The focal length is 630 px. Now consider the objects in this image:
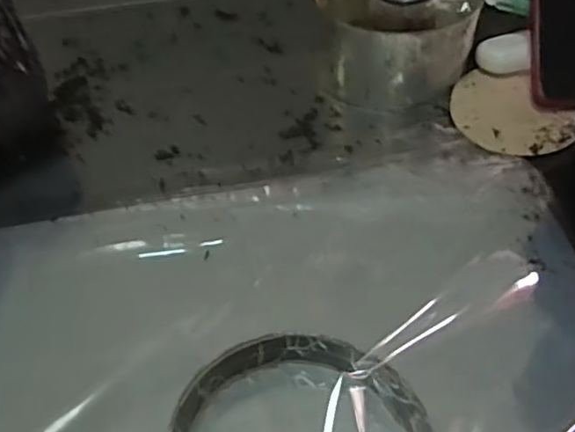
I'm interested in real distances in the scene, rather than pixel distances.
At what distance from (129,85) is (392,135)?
0.331 metres

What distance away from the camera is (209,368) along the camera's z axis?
0.470m

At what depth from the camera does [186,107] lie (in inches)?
30.27

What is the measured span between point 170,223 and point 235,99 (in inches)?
8.52

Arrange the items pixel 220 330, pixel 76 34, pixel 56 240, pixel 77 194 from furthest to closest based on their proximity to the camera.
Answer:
pixel 76 34
pixel 77 194
pixel 56 240
pixel 220 330

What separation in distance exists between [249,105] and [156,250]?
251mm

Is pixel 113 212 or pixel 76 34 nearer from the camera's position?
pixel 113 212

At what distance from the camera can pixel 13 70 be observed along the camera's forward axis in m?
0.612

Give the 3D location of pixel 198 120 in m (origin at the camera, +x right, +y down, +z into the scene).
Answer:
(-0.106, -0.110, 0.750)

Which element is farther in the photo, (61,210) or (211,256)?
(61,210)

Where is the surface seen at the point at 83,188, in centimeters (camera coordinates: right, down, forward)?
(-22.2, -2.9, 68.0)

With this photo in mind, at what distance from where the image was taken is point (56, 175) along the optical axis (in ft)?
2.302

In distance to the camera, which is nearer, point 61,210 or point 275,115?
point 61,210

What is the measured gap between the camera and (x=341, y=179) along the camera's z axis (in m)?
0.671

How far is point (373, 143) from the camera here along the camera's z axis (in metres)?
0.713

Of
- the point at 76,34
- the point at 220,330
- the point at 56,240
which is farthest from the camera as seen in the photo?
the point at 76,34

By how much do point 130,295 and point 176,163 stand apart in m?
0.189

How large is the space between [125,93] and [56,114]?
0.088 m

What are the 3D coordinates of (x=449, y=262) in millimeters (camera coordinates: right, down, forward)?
(147, 44, 584)

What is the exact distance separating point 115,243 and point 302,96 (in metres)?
0.306

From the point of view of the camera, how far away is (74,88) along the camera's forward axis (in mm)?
792

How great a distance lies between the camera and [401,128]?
73.3 cm

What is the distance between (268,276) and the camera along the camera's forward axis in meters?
0.576
